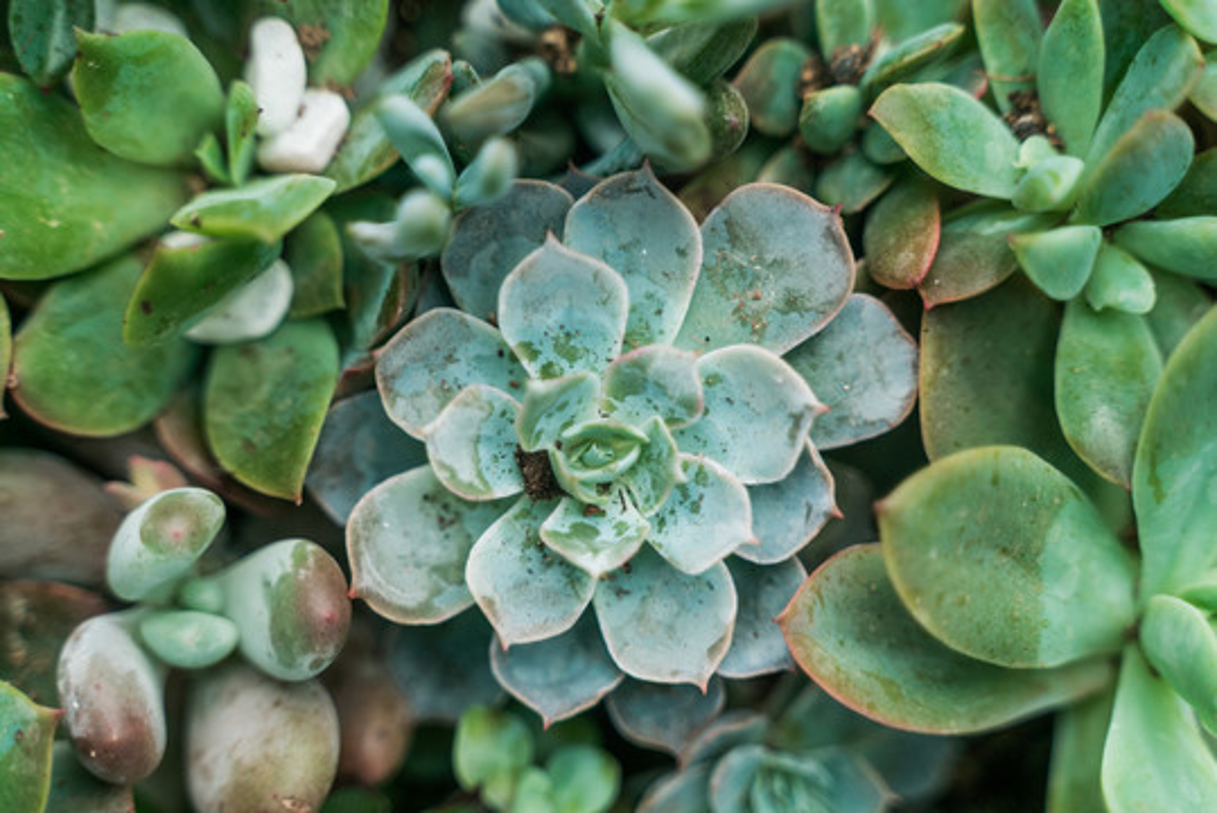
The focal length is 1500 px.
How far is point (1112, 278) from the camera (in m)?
0.27
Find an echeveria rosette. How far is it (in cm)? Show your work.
Pixel: (624, 432)
Edge pixels: (439, 622), (827, 211)
Apparent size = sqrt((827 - 439)^2 + (622 - 211)^2) = 565 px
Actual size: about 9.8 cm
Depth = focal length * actual size / apparent size = 1500 * 9.8 / 565 = 26.0 cm
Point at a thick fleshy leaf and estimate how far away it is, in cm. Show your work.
Pixel: (911, 658)
Edge pixels: (784, 610), (1087, 694)
Apparent size = sqrt((1087 - 784)^2 + (694 - 610)^2) = 314 px
Actual size: about 5.6 cm
Depth = focal length * actual size / apparent size = 1500 * 5.6 / 314 = 26.8 cm
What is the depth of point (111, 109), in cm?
25.3
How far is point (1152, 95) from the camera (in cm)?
26.0
